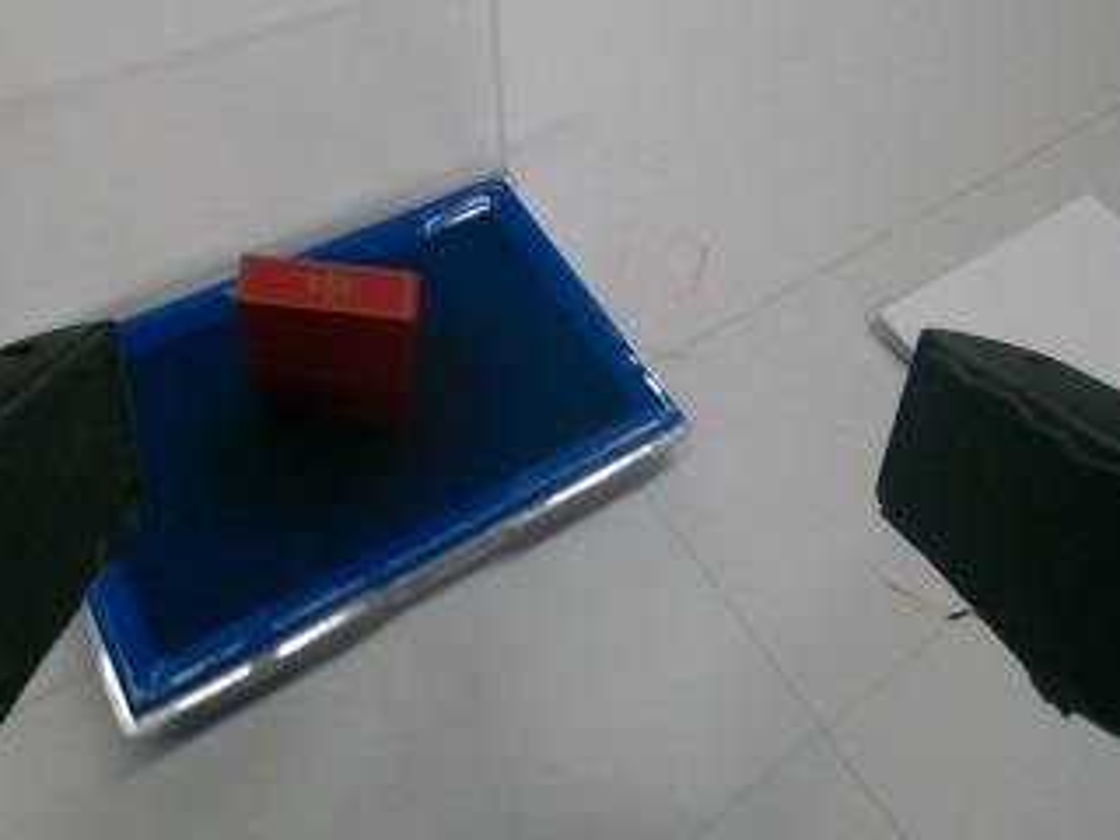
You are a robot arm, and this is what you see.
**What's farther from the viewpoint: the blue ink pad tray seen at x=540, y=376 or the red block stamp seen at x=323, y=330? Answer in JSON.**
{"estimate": "blue ink pad tray"}

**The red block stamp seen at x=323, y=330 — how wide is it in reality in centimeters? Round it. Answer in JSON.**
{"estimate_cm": 3}

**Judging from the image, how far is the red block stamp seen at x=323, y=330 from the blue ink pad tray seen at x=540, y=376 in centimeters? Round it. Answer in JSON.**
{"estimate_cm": 6}

